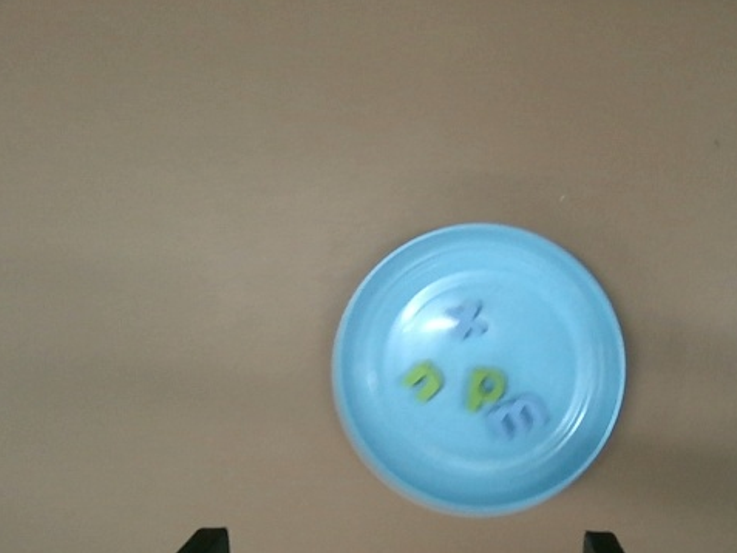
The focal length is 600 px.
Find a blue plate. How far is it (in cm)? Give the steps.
Position in the image: (478, 356)
Opposite edges: (479, 224), (479, 515)
Size in the image = 515 − 224 = 291 px
Actual size ≈ 20.1 cm
Depth = focal length × actual size ÷ size in the image = 600 × 20.1 ÷ 291 = 41.4 cm
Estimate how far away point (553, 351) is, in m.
0.422
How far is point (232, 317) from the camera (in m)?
0.455
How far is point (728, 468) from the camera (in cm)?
41.8
